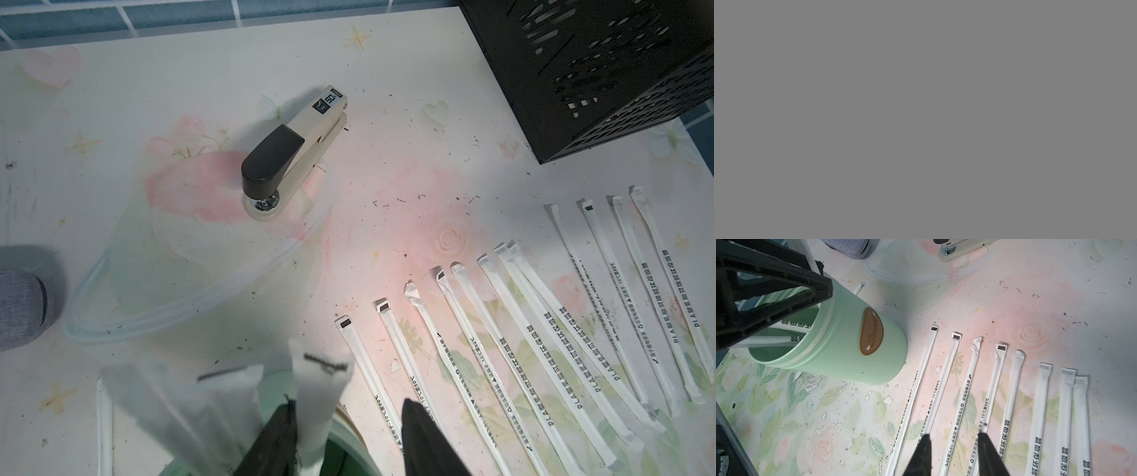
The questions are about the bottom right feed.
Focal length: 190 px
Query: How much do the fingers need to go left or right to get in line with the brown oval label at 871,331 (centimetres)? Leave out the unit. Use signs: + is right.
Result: -10.0
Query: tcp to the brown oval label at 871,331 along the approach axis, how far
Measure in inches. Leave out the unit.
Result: 6.0
